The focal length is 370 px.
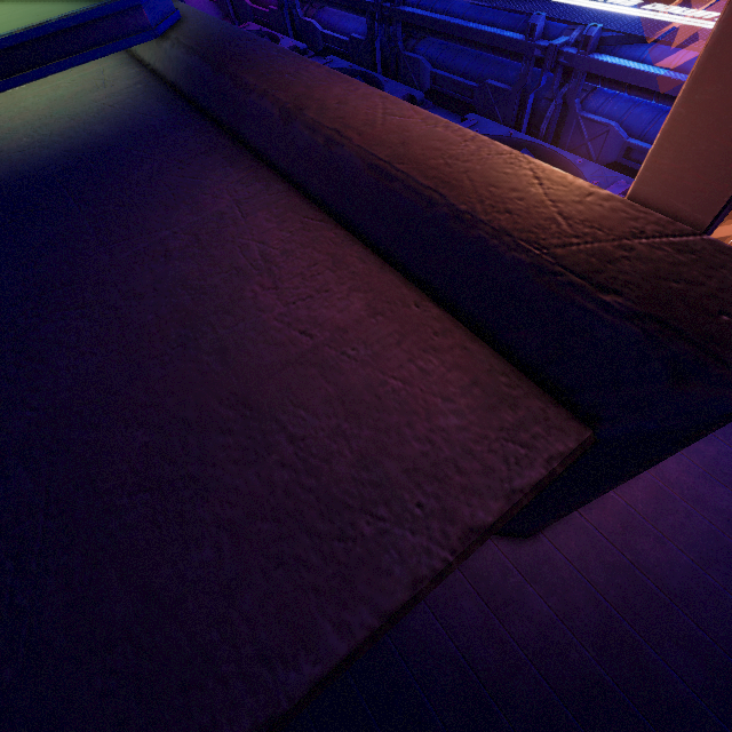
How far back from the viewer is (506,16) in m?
7.29

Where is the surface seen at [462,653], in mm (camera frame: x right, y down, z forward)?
(971, 2890, 3678)

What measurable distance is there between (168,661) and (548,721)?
3.75 meters

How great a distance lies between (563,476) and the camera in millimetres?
2236

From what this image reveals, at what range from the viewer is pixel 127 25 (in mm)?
4406

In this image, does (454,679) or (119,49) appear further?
(119,49)

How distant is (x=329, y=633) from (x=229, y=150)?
4045 mm

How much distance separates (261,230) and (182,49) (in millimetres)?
3407

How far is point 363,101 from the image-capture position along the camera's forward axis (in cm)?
301

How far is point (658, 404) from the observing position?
1546mm

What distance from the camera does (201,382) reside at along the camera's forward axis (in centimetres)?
213

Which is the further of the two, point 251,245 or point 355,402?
point 251,245

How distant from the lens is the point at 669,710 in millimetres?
3297

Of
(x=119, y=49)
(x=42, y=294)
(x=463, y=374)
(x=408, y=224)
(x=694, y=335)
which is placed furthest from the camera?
(x=119, y=49)

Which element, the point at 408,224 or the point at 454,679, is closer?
the point at 408,224

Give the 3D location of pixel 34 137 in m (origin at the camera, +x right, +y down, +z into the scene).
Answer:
(-3.92, -2.70, 4.34)

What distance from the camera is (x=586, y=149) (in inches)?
270

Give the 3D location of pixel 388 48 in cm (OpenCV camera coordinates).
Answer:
(62, -881, 1016)

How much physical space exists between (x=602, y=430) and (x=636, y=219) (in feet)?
3.71

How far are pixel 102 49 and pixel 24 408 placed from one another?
475 centimetres

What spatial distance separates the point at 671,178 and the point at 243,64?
13.2 feet

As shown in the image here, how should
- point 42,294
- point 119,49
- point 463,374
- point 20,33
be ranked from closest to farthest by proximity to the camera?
point 463,374 < point 42,294 < point 20,33 < point 119,49

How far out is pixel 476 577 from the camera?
4012 mm
